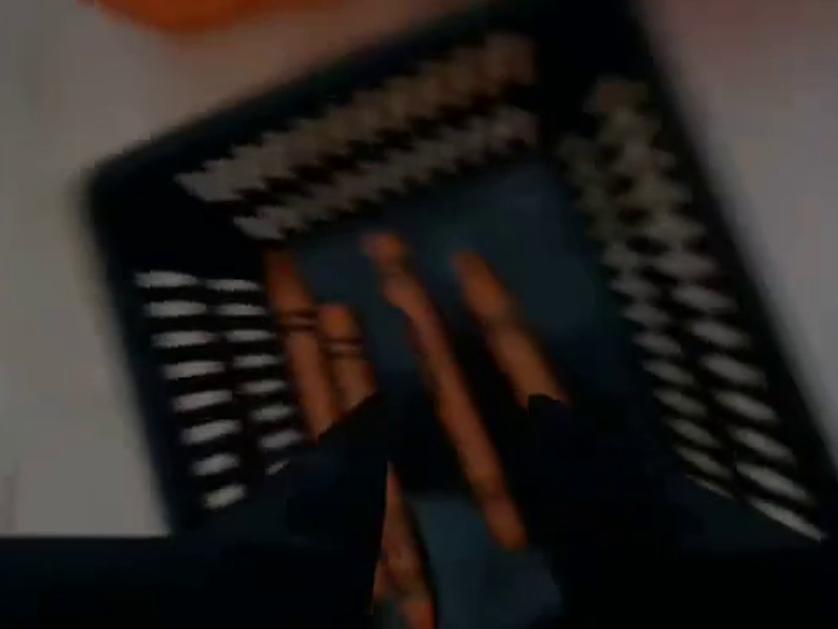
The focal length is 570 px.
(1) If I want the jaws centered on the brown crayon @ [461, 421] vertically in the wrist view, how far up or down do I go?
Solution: 1.9 centimetres down
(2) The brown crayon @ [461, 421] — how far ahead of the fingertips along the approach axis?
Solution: around 2.9 centimetres
